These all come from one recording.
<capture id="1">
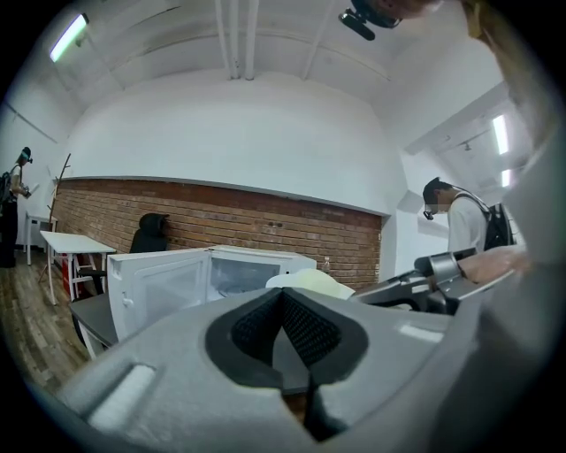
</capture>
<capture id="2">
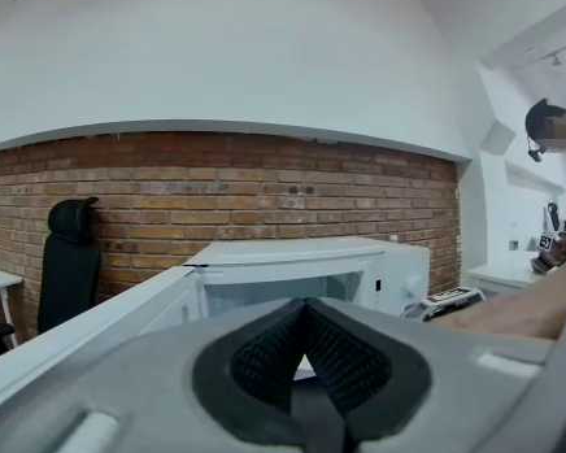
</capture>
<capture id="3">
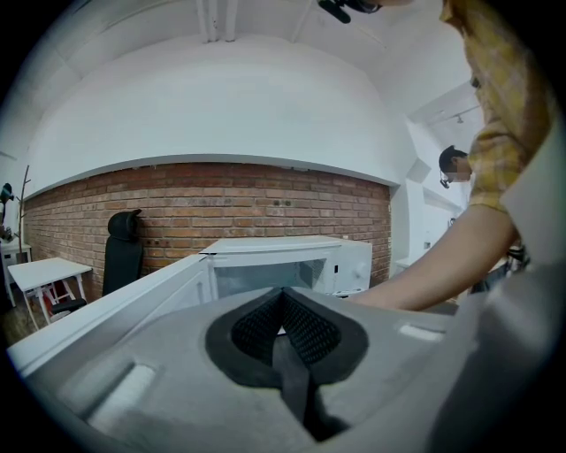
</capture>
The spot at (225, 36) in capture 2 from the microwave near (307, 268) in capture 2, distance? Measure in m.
0.97 m

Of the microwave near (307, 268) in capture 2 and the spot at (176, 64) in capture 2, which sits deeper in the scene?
the spot at (176, 64) in capture 2

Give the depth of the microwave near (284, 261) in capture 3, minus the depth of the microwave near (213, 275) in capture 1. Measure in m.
-0.23 m

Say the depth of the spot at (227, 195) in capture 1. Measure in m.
1.00 m

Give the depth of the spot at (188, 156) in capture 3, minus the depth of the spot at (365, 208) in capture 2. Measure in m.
-0.31 m

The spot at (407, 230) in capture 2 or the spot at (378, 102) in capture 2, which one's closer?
the spot at (378, 102) in capture 2

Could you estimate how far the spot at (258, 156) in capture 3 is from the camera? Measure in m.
0.65 m

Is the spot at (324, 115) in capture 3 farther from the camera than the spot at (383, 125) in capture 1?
nope

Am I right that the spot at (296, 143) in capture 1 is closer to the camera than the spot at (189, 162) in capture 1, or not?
nope

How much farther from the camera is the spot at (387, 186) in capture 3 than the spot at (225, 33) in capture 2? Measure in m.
0.49 m

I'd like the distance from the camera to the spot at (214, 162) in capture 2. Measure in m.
0.77 m

